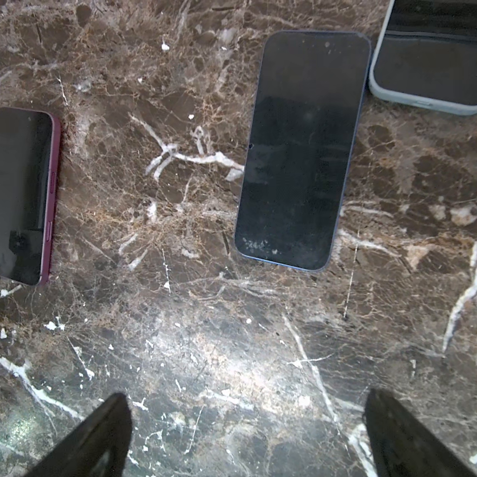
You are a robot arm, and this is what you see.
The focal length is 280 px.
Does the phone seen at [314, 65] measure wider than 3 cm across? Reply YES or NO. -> YES
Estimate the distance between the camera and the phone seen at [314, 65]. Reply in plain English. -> Around 18.5 cm.
